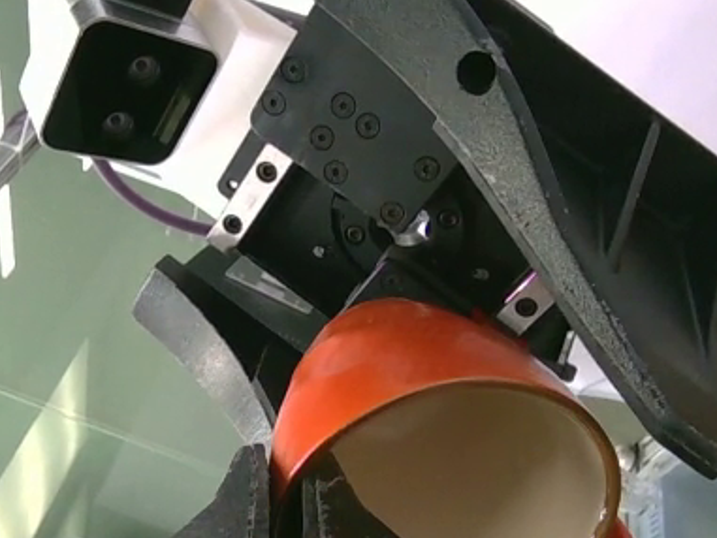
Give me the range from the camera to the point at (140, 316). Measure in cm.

About 22.7 cm from the camera.

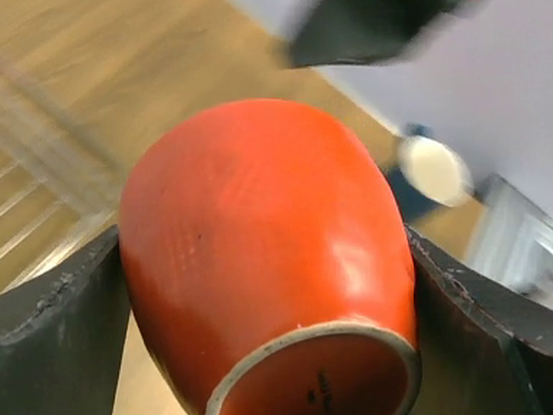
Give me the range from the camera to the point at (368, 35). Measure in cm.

About 28.9 cm from the camera.

